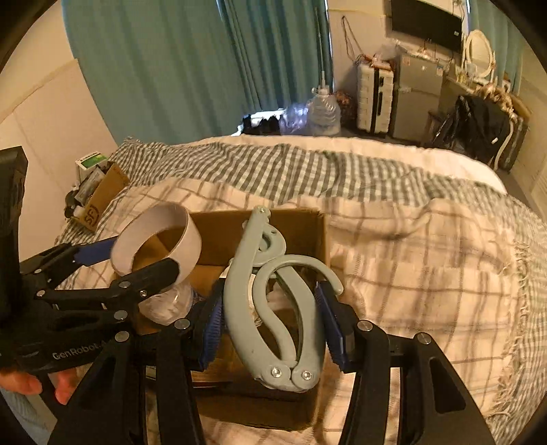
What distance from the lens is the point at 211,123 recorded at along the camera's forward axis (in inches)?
57.51

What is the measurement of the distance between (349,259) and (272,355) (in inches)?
7.51

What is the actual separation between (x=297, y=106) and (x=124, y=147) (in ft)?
5.26

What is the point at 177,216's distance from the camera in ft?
0.61

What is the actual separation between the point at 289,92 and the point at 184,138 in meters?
1.29

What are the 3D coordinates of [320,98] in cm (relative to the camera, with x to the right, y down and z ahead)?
(34.8, -96.4, 130.7)

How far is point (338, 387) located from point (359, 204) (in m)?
0.24

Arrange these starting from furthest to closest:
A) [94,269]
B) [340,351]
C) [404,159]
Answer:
[404,159] > [94,269] > [340,351]

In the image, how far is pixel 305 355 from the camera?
0.08m

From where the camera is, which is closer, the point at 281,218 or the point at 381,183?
the point at 281,218

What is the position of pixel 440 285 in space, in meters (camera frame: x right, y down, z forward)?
(0.210, 0.070, 0.196)

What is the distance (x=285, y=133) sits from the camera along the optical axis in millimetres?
1708

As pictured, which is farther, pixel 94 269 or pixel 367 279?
pixel 94 269

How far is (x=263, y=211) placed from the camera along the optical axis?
157 mm

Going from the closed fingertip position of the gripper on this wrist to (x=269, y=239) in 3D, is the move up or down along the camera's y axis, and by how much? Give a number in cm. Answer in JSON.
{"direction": "up", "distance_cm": 3.0}

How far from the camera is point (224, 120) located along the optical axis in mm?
1632

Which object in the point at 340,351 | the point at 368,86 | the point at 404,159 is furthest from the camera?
the point at 368,86

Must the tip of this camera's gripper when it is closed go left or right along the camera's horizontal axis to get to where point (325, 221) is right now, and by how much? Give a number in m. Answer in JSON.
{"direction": "right", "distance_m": 0.046}

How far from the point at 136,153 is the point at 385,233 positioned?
28.43 inches

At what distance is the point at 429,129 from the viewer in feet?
3.53

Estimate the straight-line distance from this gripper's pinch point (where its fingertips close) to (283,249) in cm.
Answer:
2.6

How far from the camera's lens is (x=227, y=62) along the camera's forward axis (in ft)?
4.79

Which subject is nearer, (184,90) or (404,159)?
(404,159)

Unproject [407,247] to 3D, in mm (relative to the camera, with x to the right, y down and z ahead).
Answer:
(173, 23, 234)

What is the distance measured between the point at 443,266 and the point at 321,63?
211.9 cm

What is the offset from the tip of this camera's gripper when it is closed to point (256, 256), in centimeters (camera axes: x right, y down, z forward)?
(-1.1, -2.0, 0.3)

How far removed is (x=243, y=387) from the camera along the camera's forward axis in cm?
18.8
